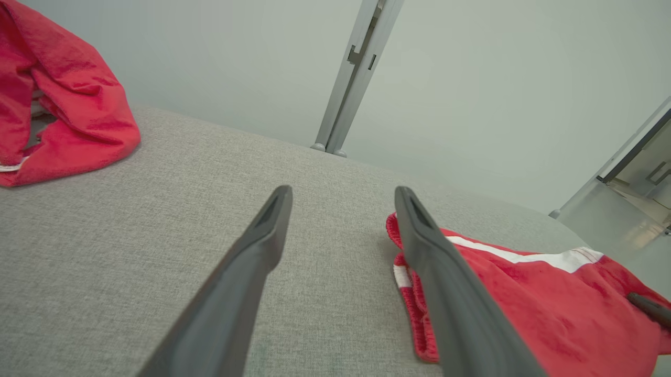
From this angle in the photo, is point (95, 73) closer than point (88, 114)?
No

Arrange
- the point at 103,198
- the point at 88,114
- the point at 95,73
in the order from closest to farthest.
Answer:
the point at 103,198 < the point at 88,114 < the point at 95,73

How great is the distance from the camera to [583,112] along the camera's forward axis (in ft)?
2.42

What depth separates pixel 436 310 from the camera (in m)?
0.07

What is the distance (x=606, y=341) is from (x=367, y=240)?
249mm

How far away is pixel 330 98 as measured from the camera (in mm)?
639

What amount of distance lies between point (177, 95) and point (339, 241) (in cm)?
57.1

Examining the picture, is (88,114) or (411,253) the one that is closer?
(411,253)

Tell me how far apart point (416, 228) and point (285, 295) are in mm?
139

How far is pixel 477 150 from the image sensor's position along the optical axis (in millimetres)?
779

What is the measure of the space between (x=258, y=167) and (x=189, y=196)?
0.289ft

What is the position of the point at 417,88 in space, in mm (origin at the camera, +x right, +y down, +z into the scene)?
(208, -234, 647)

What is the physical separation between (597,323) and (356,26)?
2.022 ft

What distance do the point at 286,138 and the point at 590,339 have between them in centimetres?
64.8

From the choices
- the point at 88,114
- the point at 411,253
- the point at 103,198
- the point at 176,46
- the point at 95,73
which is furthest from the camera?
the point at 176,46

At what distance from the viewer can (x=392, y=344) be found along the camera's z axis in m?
0.18

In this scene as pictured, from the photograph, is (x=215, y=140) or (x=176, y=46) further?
(x=176, y=46)

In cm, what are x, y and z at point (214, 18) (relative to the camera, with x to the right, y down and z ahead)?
(-24.8, -33.4, 51.1)

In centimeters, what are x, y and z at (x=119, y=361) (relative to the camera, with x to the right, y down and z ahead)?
(-11.5, 9.7, 12.8)

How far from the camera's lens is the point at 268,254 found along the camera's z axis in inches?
3.08

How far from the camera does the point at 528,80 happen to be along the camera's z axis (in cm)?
66.5

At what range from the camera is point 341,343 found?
0.569 feet

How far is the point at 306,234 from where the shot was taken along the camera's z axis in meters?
0.24
